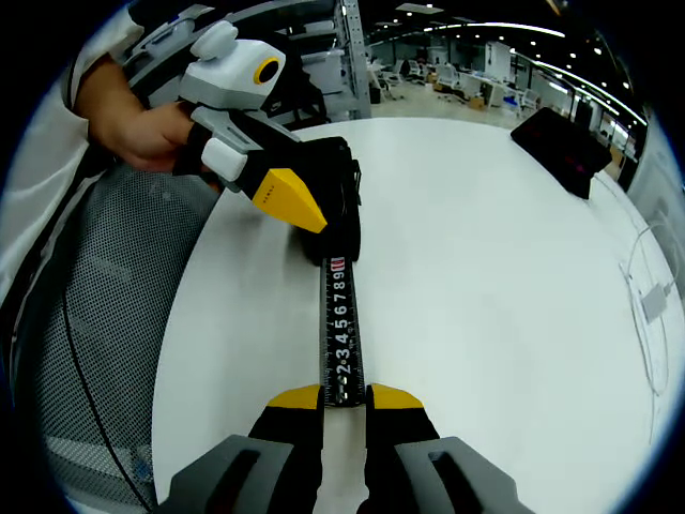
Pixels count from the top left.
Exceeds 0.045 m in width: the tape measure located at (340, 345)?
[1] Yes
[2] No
2
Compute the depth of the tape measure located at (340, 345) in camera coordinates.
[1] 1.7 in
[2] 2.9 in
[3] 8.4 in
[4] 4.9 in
4
